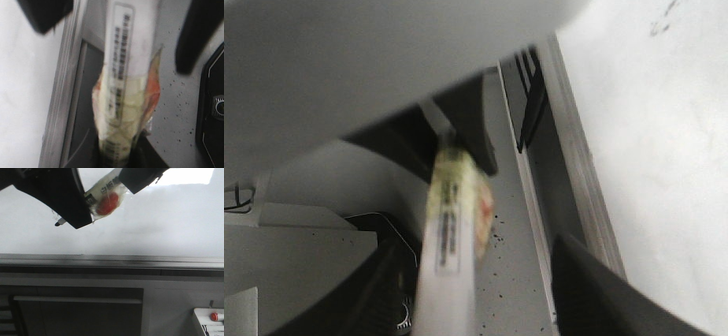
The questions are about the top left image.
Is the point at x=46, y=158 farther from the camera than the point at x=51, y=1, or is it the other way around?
The point at x=46, y=158

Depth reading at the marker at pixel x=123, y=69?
72 mm

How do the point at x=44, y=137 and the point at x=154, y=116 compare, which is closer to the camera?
The point at x=44, y=137

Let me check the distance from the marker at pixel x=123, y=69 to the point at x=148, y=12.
18 mm

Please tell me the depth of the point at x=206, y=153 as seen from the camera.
880 mm

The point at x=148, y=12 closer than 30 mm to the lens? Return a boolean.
False

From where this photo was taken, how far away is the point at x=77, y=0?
239 mm

